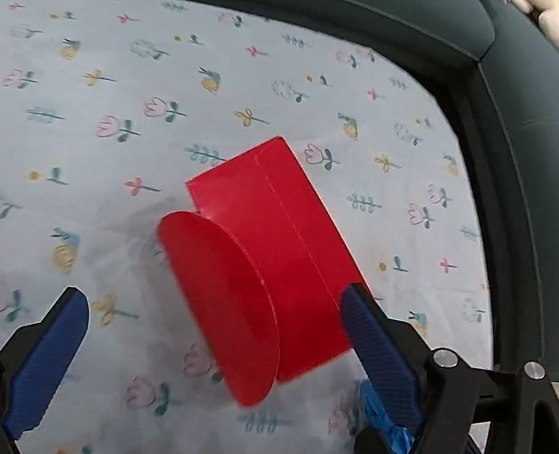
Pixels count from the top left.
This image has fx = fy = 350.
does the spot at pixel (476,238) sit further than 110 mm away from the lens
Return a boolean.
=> True
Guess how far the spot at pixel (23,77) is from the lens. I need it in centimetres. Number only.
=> 15.9
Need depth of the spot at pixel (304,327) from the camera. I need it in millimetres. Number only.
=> 126
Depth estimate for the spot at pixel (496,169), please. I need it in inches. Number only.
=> 25.6
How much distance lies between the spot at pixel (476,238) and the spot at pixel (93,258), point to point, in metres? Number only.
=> 0.252
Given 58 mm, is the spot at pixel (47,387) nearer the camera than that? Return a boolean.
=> False
